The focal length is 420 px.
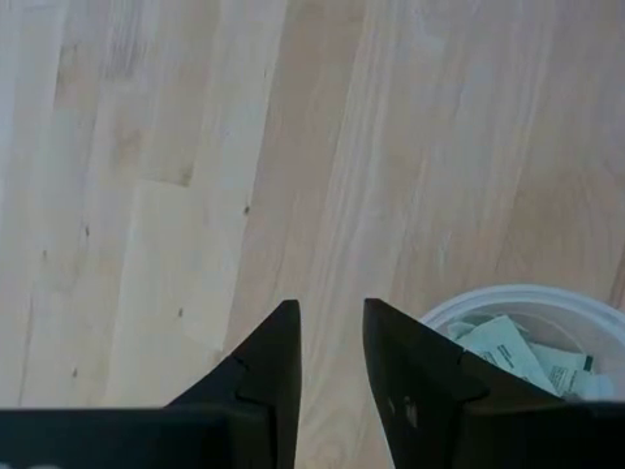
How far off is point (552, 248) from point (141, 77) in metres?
0.27

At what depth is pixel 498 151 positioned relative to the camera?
0.677ft

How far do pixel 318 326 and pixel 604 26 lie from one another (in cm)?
19.6

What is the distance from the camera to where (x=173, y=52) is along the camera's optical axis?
0.892 feet

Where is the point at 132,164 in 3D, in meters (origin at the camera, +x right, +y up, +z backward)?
(-0.126, 0.049, -0.287)

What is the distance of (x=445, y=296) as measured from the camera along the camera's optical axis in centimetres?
21.7

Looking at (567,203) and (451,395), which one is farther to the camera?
(567,203)

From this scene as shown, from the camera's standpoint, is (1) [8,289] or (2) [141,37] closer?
(2) [141,37]

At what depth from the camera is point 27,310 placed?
0.33m

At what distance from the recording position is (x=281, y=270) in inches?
9.80

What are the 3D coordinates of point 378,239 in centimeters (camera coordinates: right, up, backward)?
(3.5, -0.2, -22.8)

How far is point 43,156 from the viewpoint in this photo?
0.32m

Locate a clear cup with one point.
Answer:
(546, 341)

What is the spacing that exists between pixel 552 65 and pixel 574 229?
0.07m

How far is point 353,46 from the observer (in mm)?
229

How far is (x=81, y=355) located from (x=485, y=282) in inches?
11.36

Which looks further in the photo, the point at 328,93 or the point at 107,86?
the point at 107,86

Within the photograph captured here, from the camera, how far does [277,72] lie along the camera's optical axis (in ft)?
0.81
